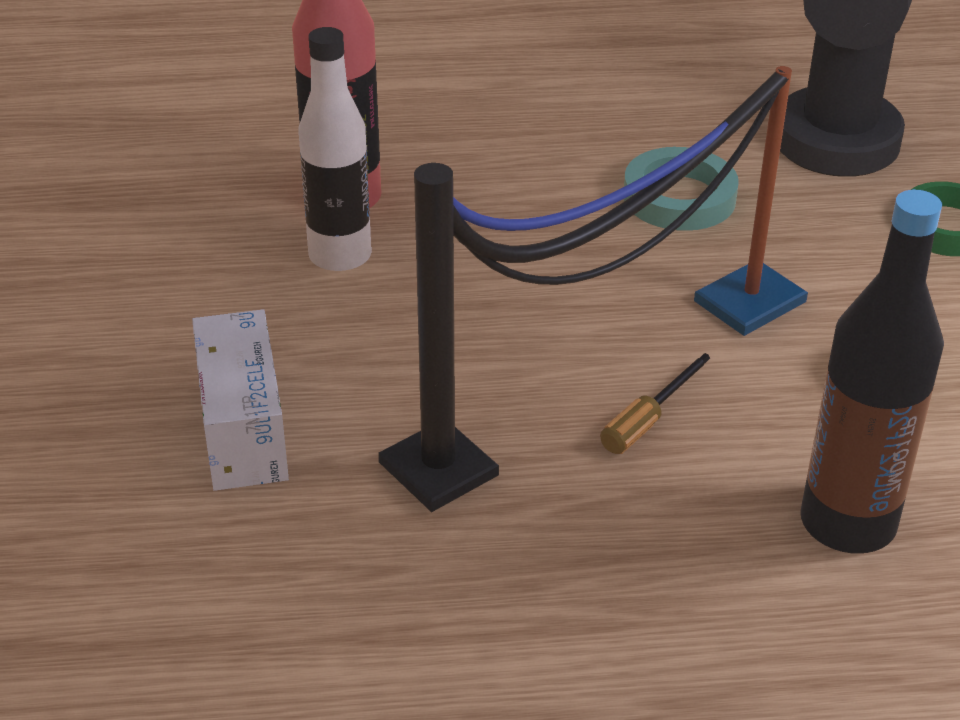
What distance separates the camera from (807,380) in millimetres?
1383

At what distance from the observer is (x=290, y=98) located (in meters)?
1.735

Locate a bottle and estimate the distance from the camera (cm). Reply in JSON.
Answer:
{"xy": [877, 392], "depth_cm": 112.4}

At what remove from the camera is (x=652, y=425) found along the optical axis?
1.331 metres

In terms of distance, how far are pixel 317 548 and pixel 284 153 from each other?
55.9cm

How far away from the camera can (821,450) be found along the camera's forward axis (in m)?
1.193

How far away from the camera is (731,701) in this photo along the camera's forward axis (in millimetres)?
1121

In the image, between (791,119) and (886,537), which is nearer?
(886,537)

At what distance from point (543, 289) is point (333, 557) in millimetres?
377

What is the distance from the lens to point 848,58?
1.565 meters

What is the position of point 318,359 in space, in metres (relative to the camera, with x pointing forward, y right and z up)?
(1.401, -0.142, 0.000)

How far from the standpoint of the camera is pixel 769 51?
1817 mm

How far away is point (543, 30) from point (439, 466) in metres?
0.751

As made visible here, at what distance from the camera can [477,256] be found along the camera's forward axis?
1.182m

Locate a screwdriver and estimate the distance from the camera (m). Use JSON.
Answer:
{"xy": [643, 413], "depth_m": 1.313}

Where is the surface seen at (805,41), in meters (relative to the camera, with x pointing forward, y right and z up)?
(1.835, 0.374, 0.366)

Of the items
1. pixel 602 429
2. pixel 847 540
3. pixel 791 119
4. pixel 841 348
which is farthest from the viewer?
pixel 791 119

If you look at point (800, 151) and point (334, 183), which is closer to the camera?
point (334, 183)

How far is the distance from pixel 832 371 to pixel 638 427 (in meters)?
0.206
